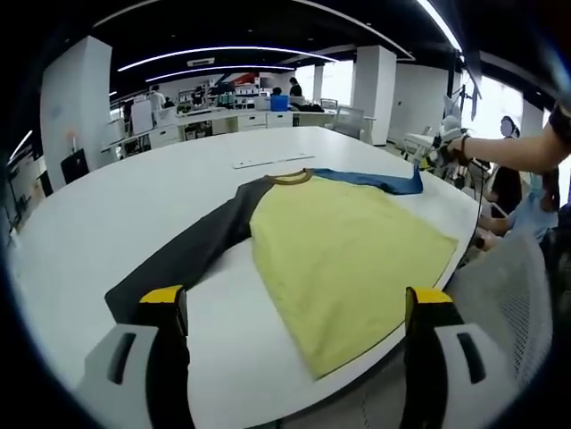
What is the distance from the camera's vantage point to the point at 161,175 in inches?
20.11

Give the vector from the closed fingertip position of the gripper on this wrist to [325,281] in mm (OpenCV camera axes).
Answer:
(45, 44, 115)

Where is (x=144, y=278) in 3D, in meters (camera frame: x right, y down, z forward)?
(-0.231, 0.103, 0.208)

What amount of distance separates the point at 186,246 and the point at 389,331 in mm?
324

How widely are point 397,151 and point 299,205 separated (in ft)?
14.434

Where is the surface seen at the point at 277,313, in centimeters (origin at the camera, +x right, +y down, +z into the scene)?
(-2.0, 12.2, 20.2)

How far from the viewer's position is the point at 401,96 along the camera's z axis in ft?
12.779

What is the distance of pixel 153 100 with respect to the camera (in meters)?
2.529

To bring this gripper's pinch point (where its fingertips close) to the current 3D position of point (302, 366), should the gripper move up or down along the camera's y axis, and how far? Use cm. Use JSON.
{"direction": "down", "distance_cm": 11.1}

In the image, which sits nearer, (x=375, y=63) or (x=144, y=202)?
(x=144, y=202)

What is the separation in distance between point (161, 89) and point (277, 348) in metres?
7.321

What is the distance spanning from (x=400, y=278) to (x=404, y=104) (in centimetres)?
559.4

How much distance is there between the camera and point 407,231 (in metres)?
0.329

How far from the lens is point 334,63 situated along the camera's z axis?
15.557ft

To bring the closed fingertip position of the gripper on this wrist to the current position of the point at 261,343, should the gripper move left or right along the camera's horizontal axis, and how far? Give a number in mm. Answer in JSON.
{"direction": "left", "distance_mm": 33}

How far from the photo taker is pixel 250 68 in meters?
5.262

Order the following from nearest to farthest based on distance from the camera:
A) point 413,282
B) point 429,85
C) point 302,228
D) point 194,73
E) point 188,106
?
point 413,282 < point 302,228 < point 429,85 < point 188,106 < point 194,73

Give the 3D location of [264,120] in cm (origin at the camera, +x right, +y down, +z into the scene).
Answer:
(-38.8, -120.4, 227.6)

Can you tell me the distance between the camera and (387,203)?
40.6cm

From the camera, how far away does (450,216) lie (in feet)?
1.257

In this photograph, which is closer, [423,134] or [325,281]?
[325,281]

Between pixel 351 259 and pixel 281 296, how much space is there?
0.392 ft

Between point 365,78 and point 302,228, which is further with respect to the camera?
point 365,78

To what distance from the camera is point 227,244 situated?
0.286 meters

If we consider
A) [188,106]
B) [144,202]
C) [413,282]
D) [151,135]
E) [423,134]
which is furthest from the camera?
[188,106]

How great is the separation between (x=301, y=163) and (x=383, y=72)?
4520mm

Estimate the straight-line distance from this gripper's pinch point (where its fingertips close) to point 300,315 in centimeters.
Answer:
10.5
